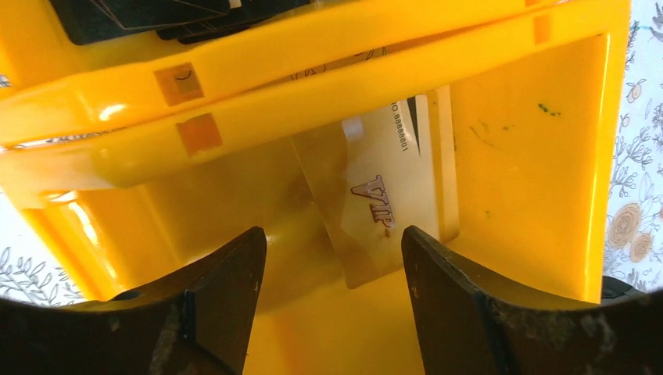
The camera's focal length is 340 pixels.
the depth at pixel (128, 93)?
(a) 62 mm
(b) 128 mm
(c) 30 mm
a

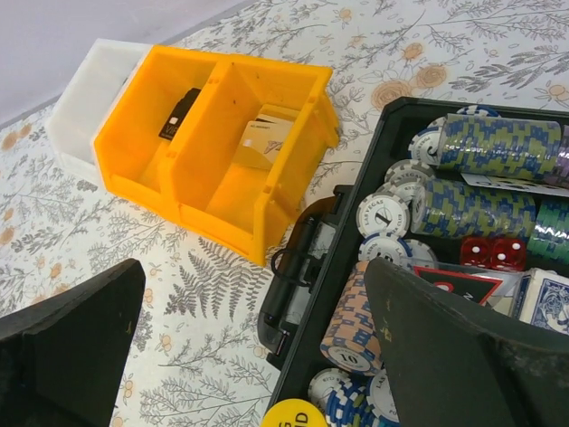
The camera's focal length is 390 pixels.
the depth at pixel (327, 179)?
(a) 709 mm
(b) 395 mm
b

